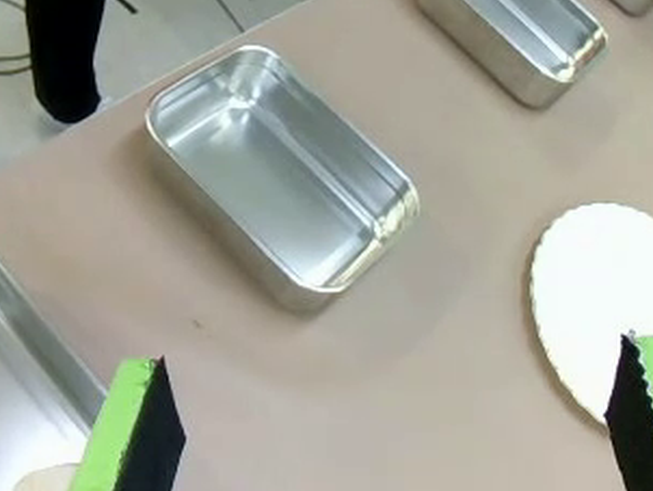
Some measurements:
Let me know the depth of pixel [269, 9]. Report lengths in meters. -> 1.872m or so.
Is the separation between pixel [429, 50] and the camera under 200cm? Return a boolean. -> True
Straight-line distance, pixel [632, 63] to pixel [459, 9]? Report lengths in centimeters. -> Best guess: 25.5cm.
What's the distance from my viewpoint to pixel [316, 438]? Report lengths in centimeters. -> I'd estimate 51.1cm.
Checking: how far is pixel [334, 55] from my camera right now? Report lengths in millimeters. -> Roughly 677mm from the viewpoint.
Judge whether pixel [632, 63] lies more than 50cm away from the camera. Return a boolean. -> True
